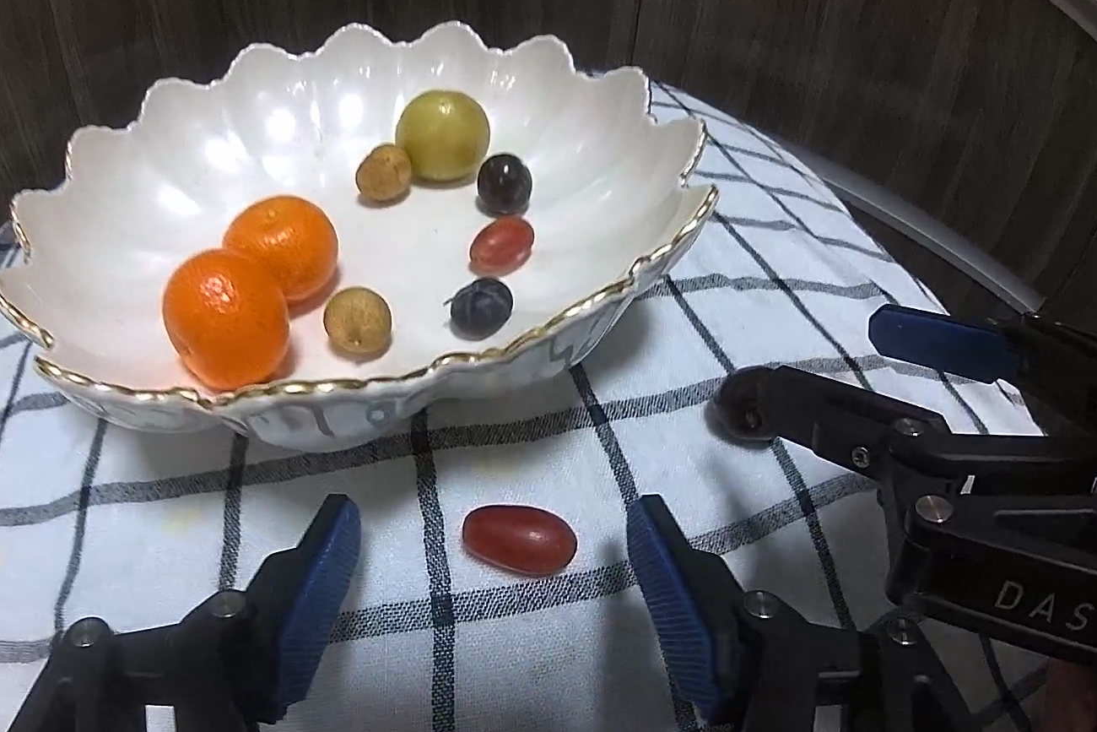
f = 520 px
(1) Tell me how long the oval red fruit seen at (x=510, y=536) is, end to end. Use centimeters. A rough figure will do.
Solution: Roughly 3 cm.
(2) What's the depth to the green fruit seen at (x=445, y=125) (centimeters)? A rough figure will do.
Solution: Roughly 22 cm.
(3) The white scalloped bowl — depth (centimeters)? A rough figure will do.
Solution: Roughly 21 cm.
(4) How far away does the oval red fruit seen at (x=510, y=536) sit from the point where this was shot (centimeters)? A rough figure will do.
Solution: Roughly 13 cm.
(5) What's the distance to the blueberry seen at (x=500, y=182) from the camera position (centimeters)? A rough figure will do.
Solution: Roughly 22 cm.
